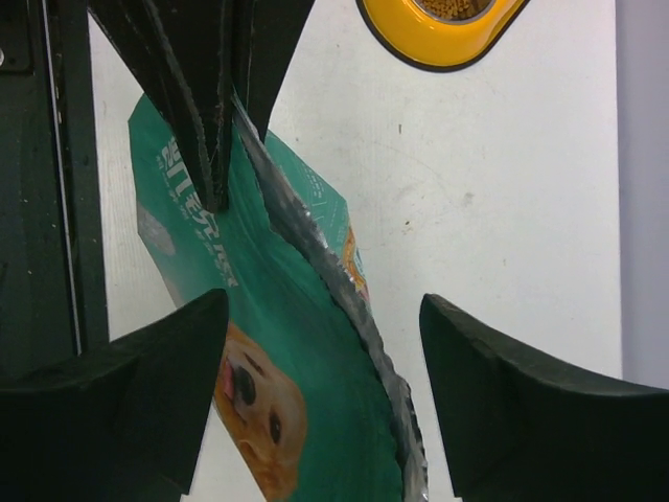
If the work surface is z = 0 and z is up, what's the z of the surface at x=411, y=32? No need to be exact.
3 cm.
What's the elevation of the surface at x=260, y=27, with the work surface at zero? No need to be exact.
39 cm.
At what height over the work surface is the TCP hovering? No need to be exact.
33 cm.
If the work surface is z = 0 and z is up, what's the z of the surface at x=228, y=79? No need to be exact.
38 cm.
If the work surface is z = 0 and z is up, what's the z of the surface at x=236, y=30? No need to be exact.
39 cm.
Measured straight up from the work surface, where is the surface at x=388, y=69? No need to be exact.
0 cm.
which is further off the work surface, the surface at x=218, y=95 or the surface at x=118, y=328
The surface at x=218, y=95.
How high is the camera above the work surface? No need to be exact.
48 cm.
